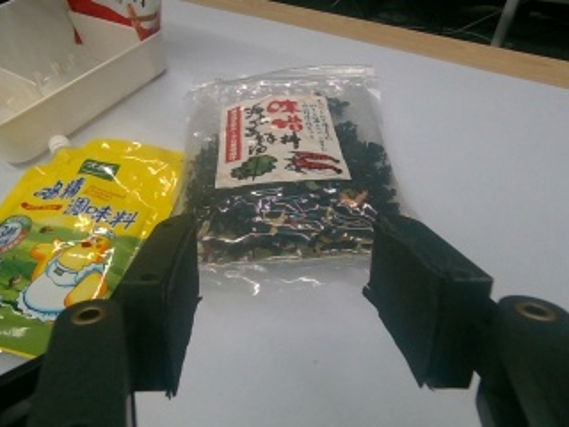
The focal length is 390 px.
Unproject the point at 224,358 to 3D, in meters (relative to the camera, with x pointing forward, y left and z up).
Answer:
(0.231, 0.036, -0.088)

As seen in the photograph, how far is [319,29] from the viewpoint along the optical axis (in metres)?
0.539

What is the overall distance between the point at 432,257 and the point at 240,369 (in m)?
0.179

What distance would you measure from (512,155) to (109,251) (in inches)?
12.96

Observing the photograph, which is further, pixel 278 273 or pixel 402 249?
pixel 278 273

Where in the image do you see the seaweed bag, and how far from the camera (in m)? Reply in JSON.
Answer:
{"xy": [288, 168], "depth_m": 0.293}

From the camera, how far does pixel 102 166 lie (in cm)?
32.4

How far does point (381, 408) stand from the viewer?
212 mm

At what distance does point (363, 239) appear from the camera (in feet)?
0.856

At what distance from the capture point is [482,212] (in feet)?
0.974

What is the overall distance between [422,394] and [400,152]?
0.655ft

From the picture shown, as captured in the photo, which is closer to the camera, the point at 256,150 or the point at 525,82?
the point at 256,150

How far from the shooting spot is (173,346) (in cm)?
7.2

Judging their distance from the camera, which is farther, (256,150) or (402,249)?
(256,150)

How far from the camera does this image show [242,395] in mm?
217

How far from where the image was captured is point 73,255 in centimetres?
26.0

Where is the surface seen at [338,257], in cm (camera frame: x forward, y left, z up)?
(25.9, -3.5, -2.9)

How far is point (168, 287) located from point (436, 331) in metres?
0.051
